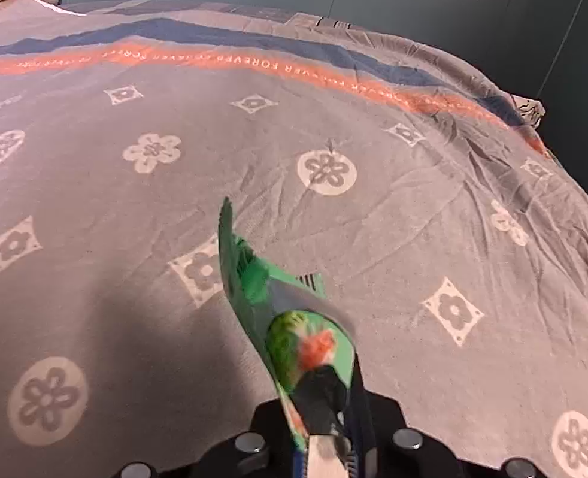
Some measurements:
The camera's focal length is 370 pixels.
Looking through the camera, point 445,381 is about 6.8 inches away.
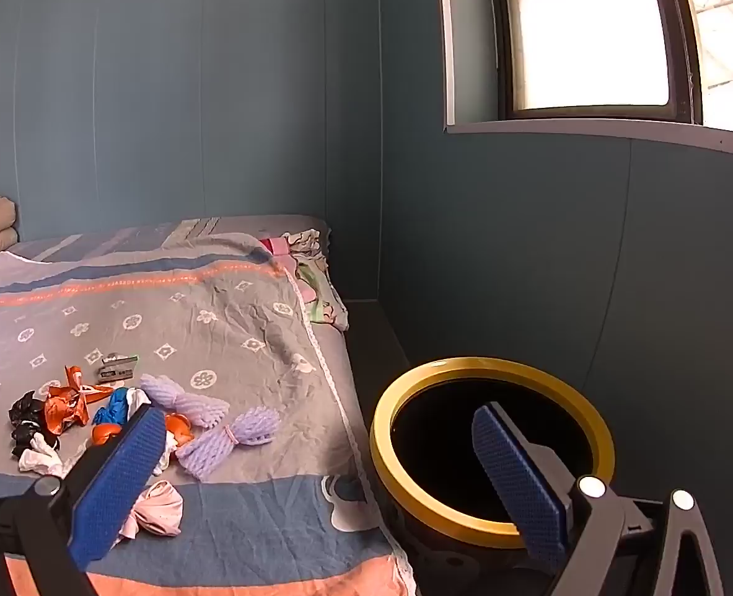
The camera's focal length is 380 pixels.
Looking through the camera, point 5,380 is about 17.8 inches away.
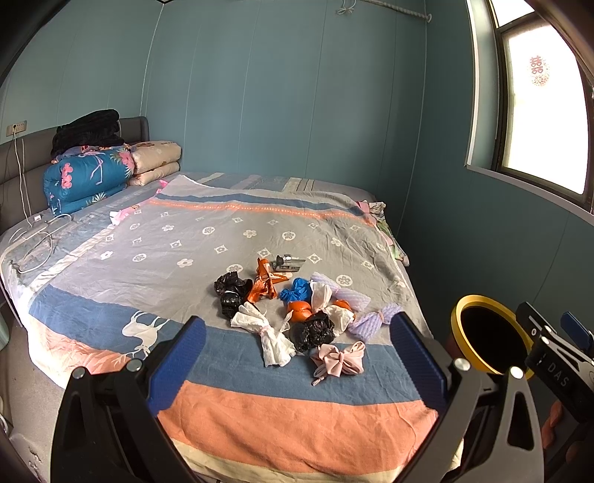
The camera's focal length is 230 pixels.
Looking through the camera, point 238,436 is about 8.8 inches away.
